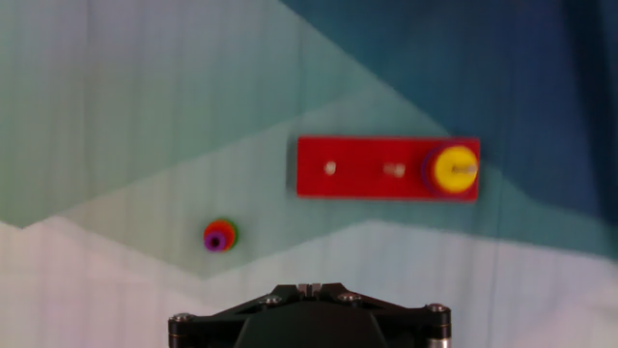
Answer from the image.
[request] dist the surface at (191, 252) to the surface at (113, 294)?
[reply] Somewhere around 9.0 centimeters.
[request] What's the as-the-crow-flies distance from the surface at (209, 96) to the surface at (518, 59)?
[reply] Straight line: 31.1 centimeters.
[request] Camera-to-surface at (209, 96) range?
[reply] The camera is 43.9 centimeters from the surface at (209, 96).
